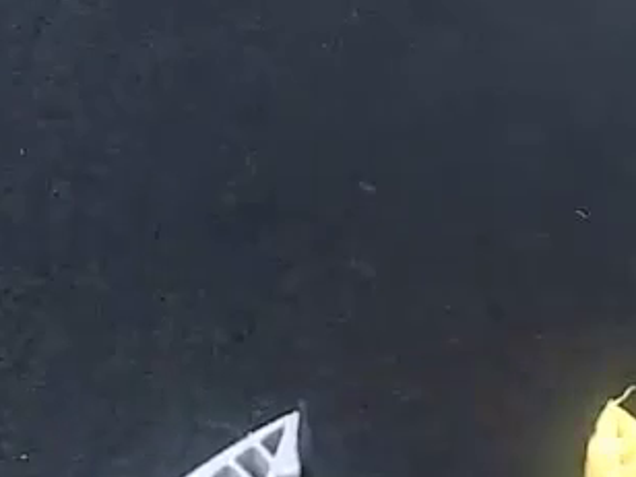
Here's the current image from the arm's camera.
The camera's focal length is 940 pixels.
The range from the camera to the spot at x=411, y=387 is 23 cm.
The table at x=91, y=75 lies at roughly 28 cm from the camera.
In this image, the depth of the spot at x=250, y=116 is roughly 28 cm.
Of the two, the spot at x=174, y=172 and the spot at x=275, y=9, the one nearest the camera is the spot at x=174, y=172.
In this image, the depth of the spot at x=219, y=221 is roughly 26 cm.
From the lens, the spot at x=75, y=100 is about 28 cm away.
Measured in 3D, the distance from the table at x=91, y=75 to the spot at x=589, y=232 is 15 cm.
